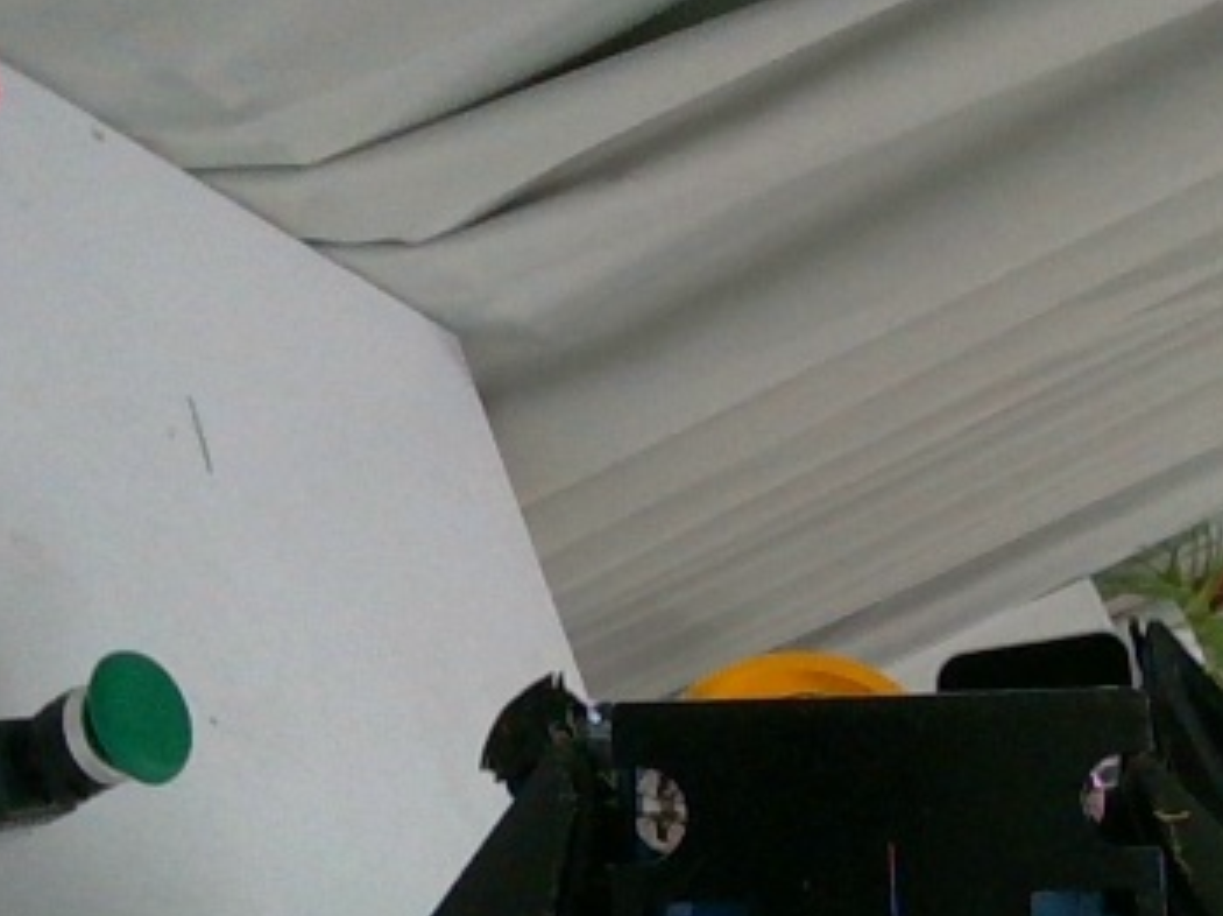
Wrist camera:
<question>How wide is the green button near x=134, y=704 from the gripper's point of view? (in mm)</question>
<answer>28 millimetres</answer>
